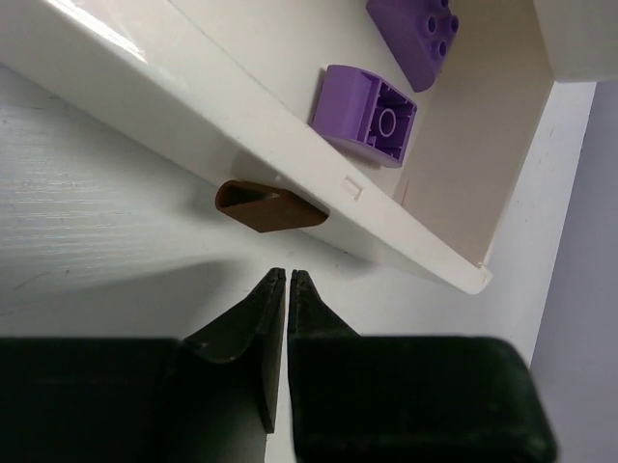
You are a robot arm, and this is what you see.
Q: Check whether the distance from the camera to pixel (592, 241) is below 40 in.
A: Yes
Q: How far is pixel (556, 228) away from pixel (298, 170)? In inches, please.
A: Approximately 24.3 in
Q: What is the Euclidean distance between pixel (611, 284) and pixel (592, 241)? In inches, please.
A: Approximately 2.9 in
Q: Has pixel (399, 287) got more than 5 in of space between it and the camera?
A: Yes
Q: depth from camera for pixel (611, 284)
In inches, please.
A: Approximately 23.8 in
